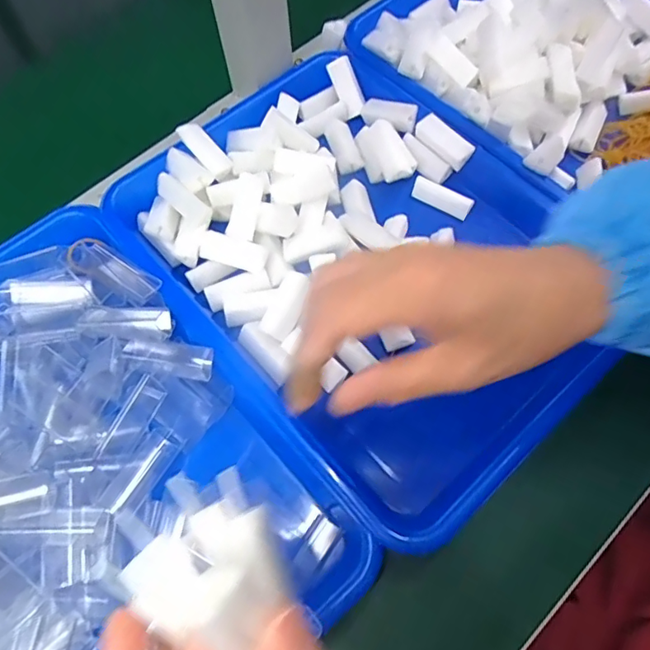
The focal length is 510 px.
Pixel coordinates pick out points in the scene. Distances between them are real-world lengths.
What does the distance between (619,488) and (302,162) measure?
1.020 ft

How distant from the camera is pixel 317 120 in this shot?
0.425 metres

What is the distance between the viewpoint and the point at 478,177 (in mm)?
390

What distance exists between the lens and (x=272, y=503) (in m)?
0.319

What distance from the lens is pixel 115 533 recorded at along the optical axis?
0.294m

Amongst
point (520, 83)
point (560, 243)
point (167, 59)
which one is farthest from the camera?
point (167, 59)

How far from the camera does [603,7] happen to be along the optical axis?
420mm

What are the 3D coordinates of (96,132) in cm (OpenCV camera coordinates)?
(-30.1, -25.3, 67.7)

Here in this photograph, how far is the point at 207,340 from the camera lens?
0.339 m

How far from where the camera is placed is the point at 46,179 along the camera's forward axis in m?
0.710

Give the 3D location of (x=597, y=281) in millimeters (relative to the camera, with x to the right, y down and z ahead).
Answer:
(117, -19, 220)

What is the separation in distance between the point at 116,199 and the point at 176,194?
0.045 metres

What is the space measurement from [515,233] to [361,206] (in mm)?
116

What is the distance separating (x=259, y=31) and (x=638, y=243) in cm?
31.1

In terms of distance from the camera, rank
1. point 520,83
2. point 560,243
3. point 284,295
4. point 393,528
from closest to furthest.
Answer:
point 560,243 → point 393,528 → point 284,295 → point 520,83

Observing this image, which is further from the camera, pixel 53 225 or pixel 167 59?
pixel 167 59

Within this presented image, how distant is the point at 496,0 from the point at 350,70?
0.474ft

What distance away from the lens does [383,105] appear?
417 millimetres

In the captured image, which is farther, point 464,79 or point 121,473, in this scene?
point 464,79

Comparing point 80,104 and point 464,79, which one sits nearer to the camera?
point 464,79

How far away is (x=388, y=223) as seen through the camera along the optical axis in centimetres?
38.3

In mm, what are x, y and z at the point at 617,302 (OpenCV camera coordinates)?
(124, -10, 219)

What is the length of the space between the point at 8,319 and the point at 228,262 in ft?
0.488
